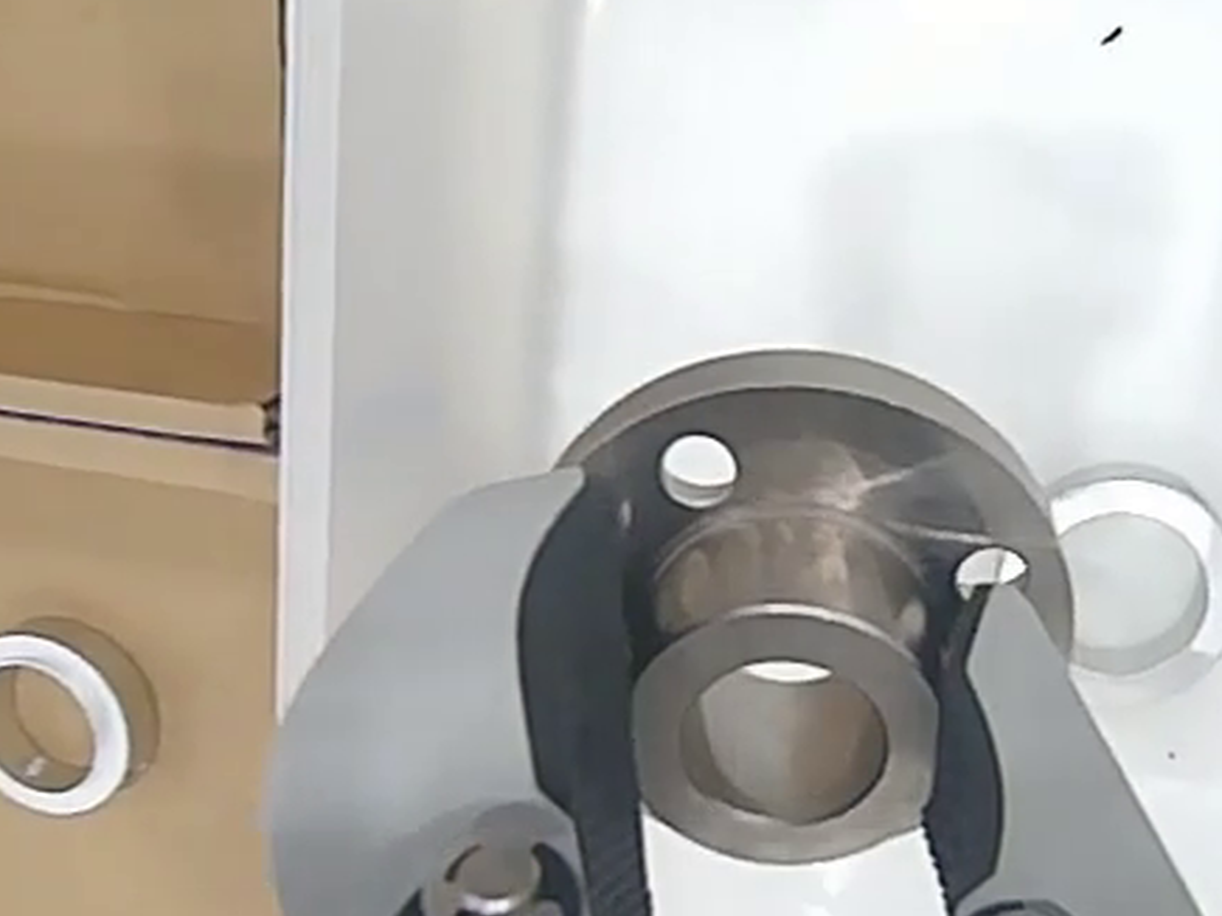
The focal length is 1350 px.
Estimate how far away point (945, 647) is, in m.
0.12
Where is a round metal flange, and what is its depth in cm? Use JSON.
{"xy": [807, 509], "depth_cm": 12.3}
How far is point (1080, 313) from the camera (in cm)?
27.3
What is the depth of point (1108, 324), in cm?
27.2
